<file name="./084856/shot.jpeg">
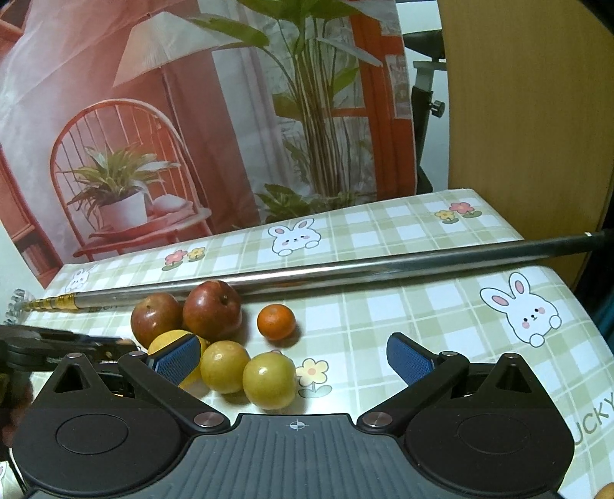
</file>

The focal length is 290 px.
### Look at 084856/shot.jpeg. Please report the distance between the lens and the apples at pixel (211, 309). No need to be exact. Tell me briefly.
Roughly 27 cm.

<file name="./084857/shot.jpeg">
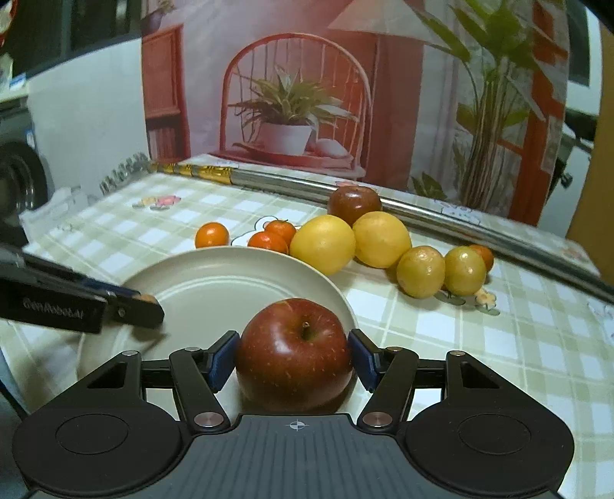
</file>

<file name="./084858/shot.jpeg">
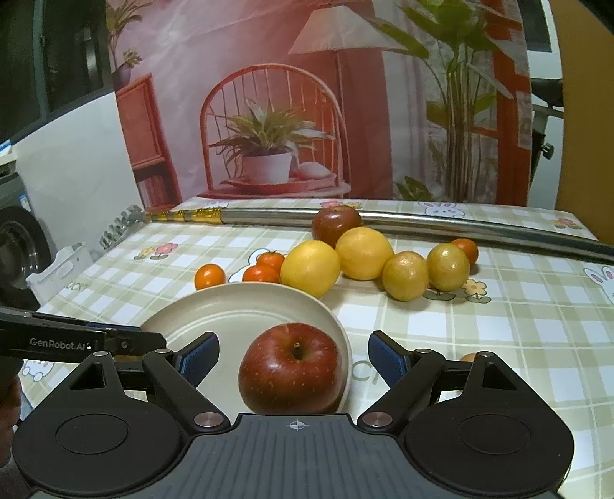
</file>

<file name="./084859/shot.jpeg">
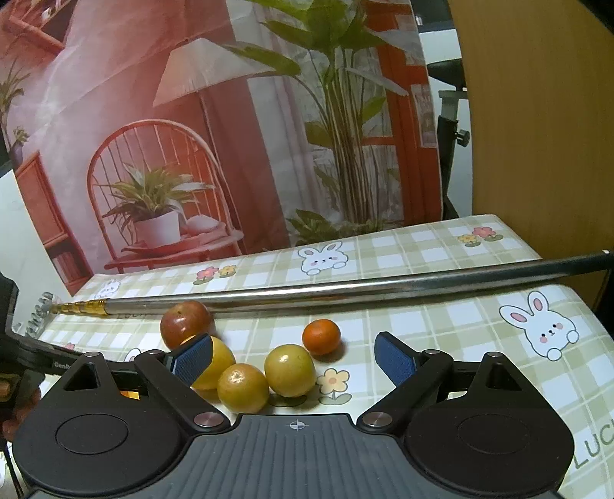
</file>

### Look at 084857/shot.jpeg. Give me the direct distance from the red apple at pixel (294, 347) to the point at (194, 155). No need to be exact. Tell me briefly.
About 86 cm.

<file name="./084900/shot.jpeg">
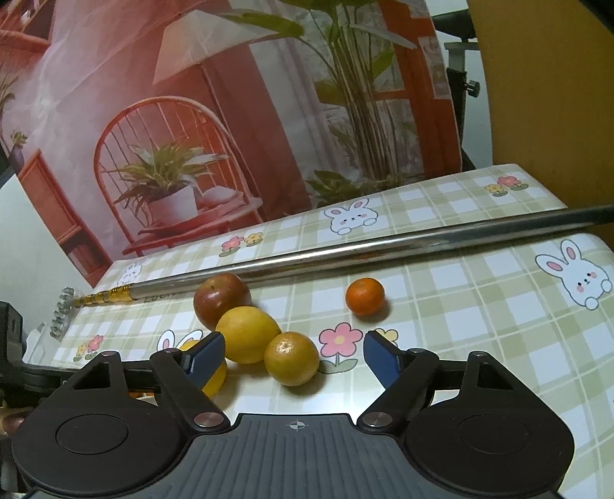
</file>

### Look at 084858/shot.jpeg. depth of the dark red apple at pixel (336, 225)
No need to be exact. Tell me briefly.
32 cm or so.

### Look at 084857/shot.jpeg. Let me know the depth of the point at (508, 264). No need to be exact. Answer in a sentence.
I'd say 30 cm.

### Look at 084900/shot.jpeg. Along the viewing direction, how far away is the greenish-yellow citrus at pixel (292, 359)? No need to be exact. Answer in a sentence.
The depth is 22 cm.

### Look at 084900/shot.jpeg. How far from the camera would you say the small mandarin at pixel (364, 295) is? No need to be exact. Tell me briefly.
Looks like 26 cm.

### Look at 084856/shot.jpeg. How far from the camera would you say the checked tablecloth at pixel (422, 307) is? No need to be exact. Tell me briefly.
Roughly 27 cm.

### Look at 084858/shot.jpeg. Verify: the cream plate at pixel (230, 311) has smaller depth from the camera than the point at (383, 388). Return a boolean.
false

